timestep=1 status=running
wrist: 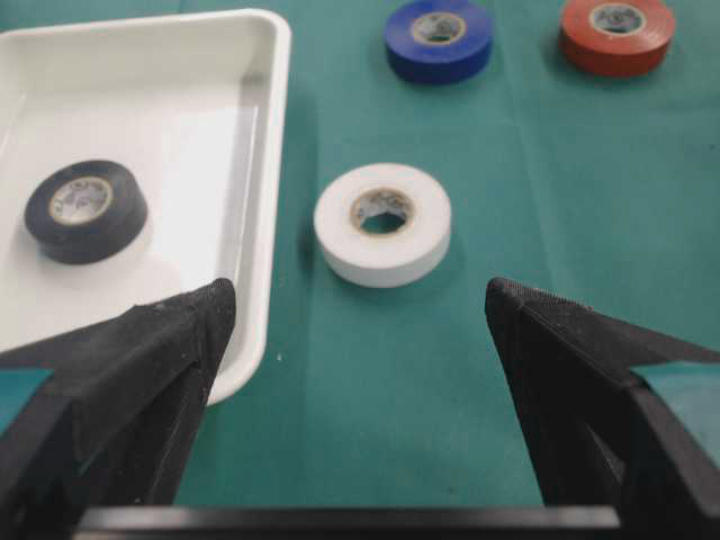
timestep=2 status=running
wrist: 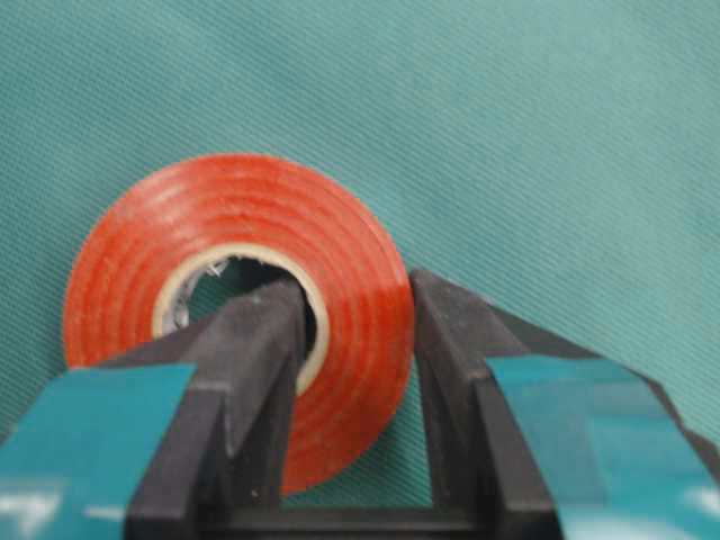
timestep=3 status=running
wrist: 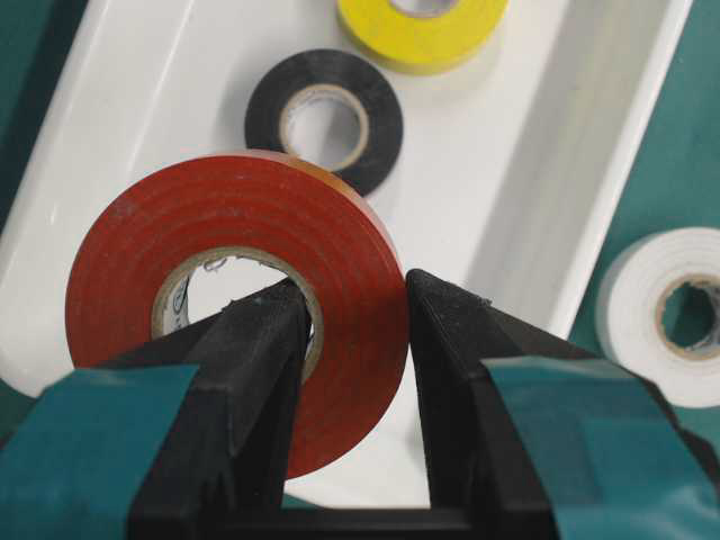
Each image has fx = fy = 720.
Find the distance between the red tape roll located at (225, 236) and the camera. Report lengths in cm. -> about 14.6 cm
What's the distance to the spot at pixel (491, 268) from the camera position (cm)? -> about 32.1 cm
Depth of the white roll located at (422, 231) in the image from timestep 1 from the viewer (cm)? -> about 38.6 cm
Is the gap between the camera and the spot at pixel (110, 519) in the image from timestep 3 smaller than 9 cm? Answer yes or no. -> yes
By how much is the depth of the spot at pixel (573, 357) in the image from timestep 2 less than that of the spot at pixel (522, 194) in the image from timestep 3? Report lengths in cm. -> 21.7 cm
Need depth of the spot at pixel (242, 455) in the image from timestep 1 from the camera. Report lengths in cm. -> about 34.0 cm
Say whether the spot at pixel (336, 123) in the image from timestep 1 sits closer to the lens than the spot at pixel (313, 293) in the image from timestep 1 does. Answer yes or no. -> no
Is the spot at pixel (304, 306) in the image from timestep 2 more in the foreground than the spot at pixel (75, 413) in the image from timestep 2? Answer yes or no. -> no
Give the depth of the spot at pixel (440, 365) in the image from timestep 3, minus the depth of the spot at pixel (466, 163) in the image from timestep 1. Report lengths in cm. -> -32.6 cm
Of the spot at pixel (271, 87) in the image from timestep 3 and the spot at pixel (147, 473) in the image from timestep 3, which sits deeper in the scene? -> the spot at pixel (271, 87) in the image from timestep 3
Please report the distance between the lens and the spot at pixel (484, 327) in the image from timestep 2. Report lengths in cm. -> about 11.8 cm
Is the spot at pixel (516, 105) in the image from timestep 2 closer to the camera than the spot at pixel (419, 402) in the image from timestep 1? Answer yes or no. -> yes
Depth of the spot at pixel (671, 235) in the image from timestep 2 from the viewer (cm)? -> about 17.4 cm
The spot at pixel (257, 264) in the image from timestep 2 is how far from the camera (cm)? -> about 16.3 cm
